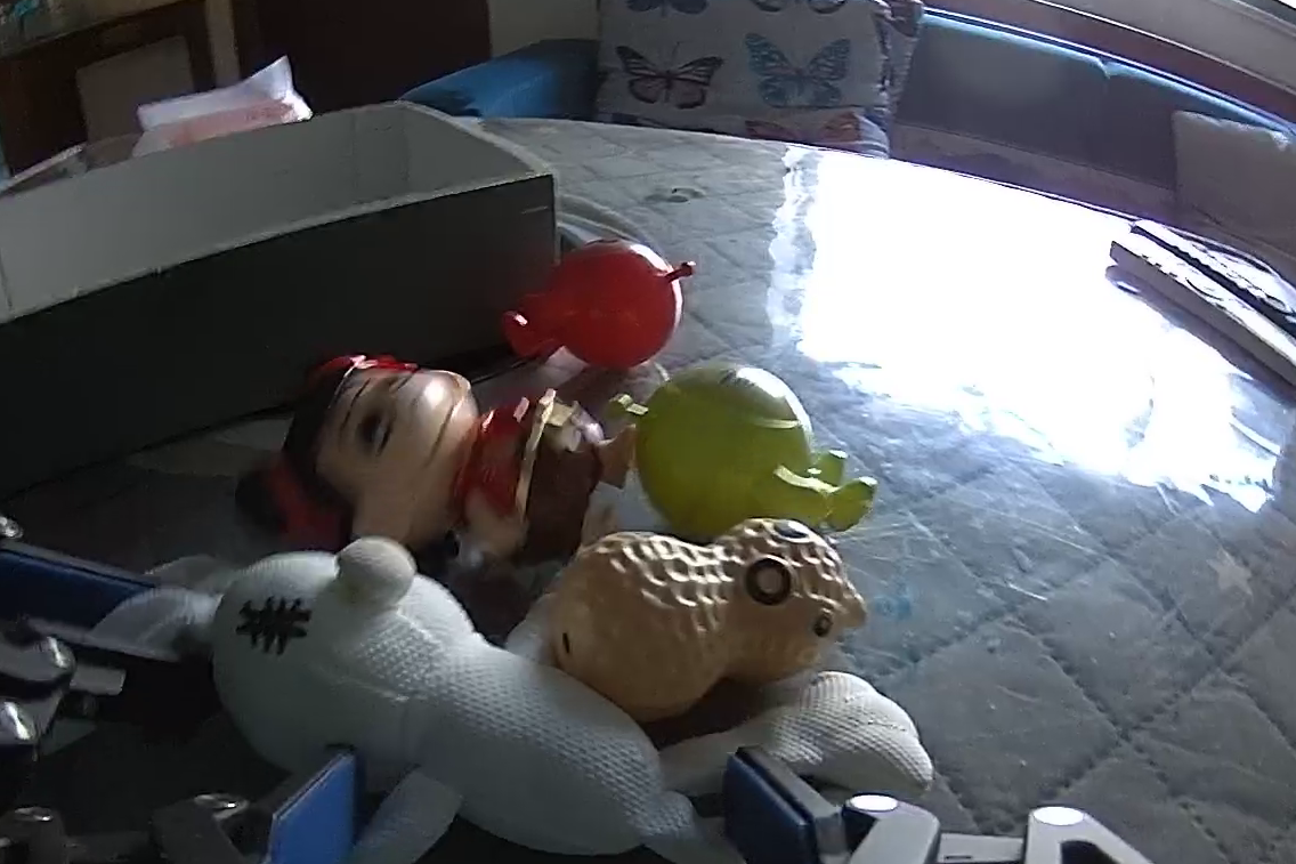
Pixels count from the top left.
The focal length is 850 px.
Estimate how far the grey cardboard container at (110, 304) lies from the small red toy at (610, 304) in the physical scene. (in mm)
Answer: 171mm.
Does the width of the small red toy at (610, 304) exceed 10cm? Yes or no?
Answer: No.
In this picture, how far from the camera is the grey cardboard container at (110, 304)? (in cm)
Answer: 24.7cm.
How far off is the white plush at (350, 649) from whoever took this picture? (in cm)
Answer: 14.5cm.
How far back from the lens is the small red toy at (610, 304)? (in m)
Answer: 0.283m.
